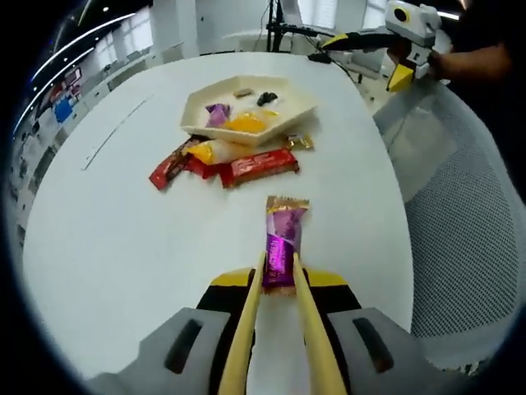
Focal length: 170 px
Lengthwise, the brown-red wrapper near (256, 166) comes in at around 8.6 centimetres.
Of the brown-red wrapper near (256, 166) and the purple snack packet near (285, 211), the one farther from the camera is the brown-red wrapper.
The Euclidean distance from the brown-red wrapper near (256, 166) to the purple snack packet near (285, 211) measures 6.1 centimetres.
